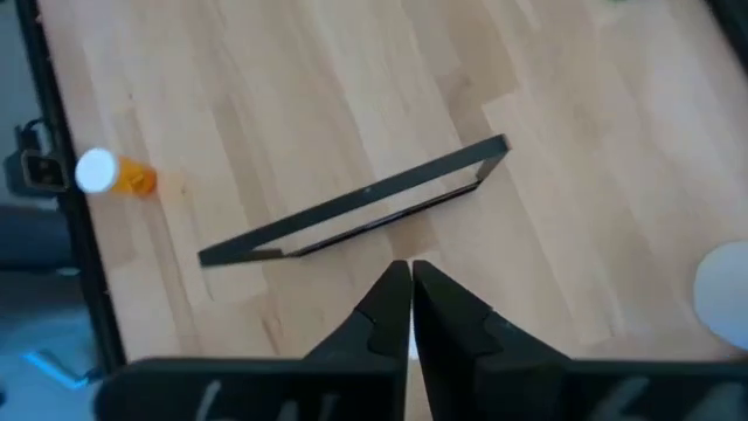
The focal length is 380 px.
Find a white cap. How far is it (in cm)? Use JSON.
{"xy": [97, 167], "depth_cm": 39.0}
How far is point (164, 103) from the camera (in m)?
0.461
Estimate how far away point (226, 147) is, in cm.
44.3
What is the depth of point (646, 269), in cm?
36.5
